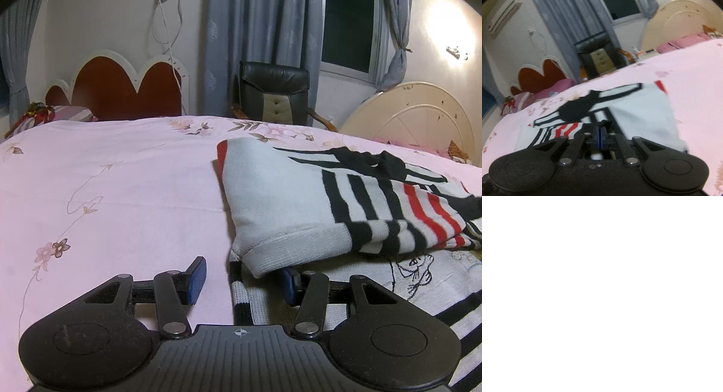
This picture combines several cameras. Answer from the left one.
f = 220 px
Q: What's the distance from my viewpoint to the pink bedspread located at (106,196)?
A: 21.8cm
Q: Estimate how far from the lens the cream round headboard located at (421,118) is.
A: 136.4cm
Q: How far off is the spot at (397,176) from whoever took this picture?
A: 29.2cm
Q: Depth order question: does the small white sweater located at (280,196) come after the red scalloped headboard located at (118,88) going away from the camera?
A: no
